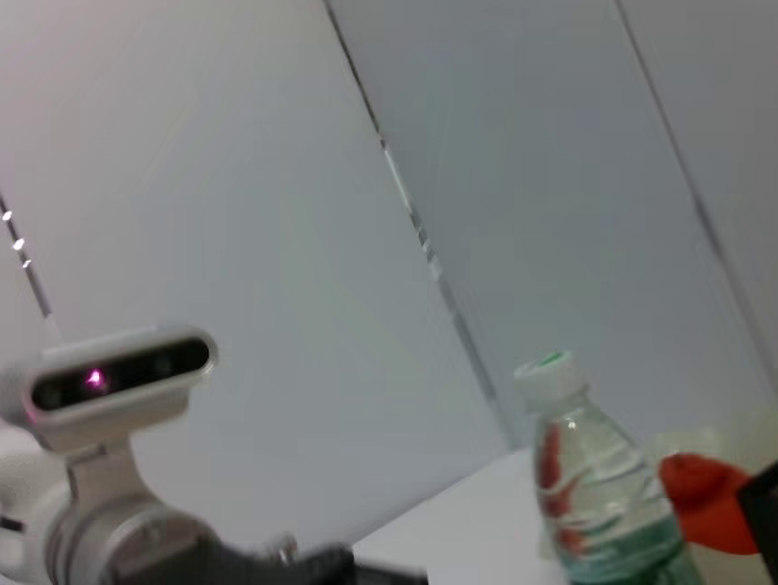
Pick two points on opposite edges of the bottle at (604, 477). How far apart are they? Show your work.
Physical span: about 5.3 cm
Endpoints: (539, 504), (645, 461)
Span in pixels = sqrt((645 - 539)^2 + (504 - 461)^2) = 114 px
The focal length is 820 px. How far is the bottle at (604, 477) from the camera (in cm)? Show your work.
Distance from the camera = focal length * physical span / span in pixels = 820 * 5.3 / 114 = 38.1 cm
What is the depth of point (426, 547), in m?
0.753
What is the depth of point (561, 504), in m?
0.375
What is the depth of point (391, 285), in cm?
93.1
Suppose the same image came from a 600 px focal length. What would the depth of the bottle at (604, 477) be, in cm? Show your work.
Distance from the camera = focal length * physical span / span in pixels = 600 * 5.3 / 114 = 27.9 cm
